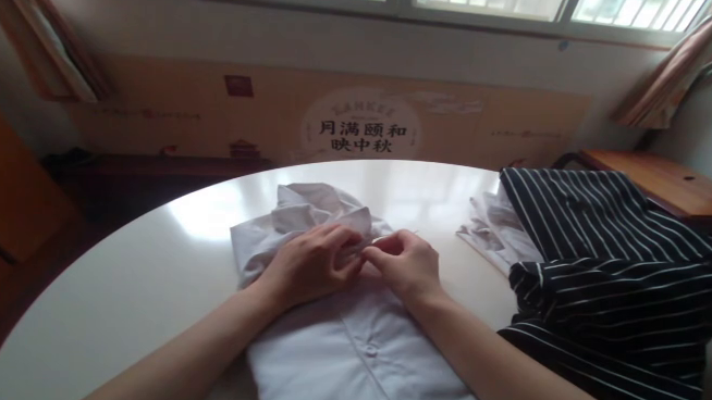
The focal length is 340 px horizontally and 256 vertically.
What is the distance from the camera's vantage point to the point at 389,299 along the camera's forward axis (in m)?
0.317

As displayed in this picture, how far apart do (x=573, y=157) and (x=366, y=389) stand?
166.7 centimetres

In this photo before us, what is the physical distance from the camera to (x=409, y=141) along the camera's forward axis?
64.80 inches

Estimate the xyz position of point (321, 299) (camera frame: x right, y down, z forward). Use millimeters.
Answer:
(-32, 123, 313)

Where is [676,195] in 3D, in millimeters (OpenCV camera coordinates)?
(1174, -28, 1161)

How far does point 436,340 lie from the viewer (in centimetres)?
26.8

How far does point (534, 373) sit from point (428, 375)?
0.265ft

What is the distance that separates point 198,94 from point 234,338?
1.490 m

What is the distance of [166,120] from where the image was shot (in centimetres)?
156.7

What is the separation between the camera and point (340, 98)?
1.533 m

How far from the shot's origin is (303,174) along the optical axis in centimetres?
206.1

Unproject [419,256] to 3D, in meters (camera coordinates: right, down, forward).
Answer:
(0.060, 0.070, 0.314)

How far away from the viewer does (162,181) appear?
1.692m

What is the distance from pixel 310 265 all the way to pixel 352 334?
89 millimetres

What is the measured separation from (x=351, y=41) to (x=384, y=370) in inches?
58.74

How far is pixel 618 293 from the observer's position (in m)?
0.242

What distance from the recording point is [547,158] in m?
1.679

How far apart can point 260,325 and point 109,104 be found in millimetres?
1594
